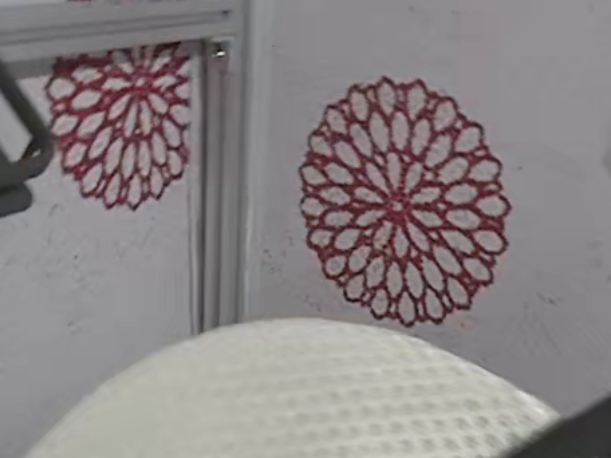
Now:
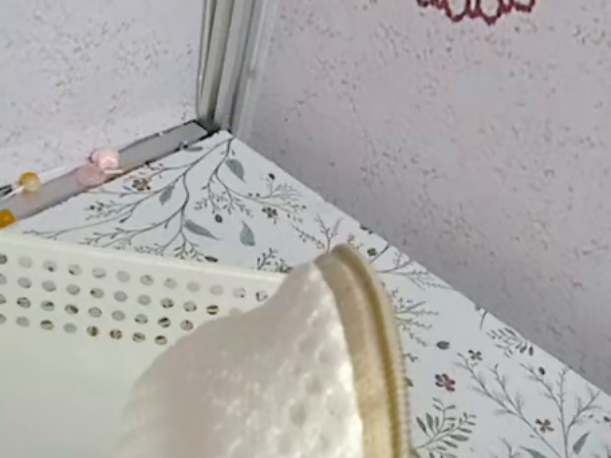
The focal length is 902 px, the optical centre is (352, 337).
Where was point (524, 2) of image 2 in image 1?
[463, 302]
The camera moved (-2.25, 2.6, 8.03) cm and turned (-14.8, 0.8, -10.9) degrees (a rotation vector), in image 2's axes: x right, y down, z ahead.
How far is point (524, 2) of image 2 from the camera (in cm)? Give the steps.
In image 1: (463, 302)
Lens distortion: small, but non-square pixels can throw off triangulation
Depth by eye ≈ 67.7 cm
